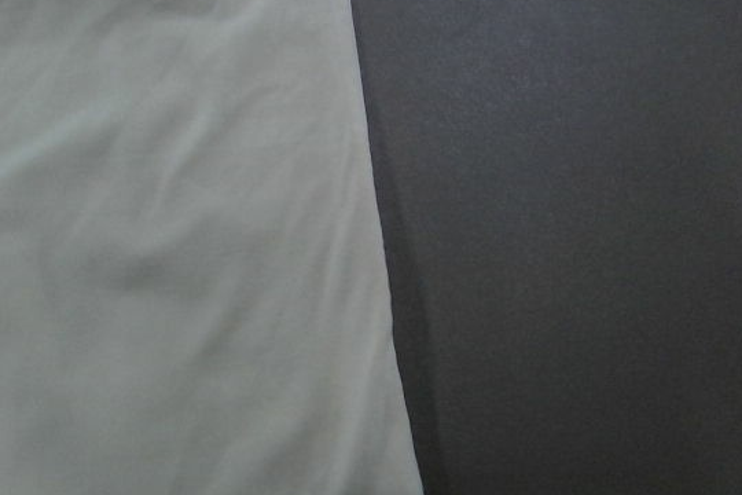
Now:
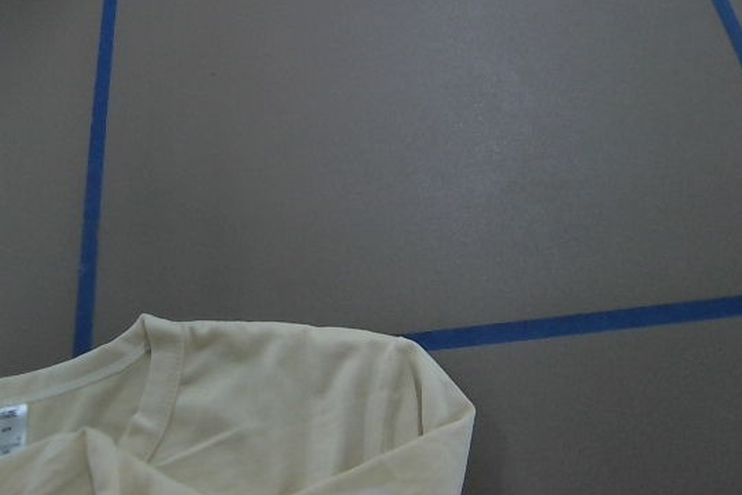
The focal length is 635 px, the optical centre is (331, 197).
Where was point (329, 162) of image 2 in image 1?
out of view
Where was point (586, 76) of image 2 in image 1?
out of view
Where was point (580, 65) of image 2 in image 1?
out of view
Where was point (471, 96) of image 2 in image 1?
out of view
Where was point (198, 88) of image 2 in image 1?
out of view
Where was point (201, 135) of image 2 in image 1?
out of view
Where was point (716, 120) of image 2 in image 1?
out of view
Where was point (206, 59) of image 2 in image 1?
out of view
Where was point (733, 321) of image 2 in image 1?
out of view
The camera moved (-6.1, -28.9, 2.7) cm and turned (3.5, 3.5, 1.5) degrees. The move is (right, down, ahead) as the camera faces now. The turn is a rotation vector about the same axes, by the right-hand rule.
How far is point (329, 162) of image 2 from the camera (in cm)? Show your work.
Same point in image 1: out of view, so can't triangulate
Depth ≈ 36.9 cm
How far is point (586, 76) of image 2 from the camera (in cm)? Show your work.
Same point in image 1: out of view, so can't triangulate
Depth ≈ 37.7 cm
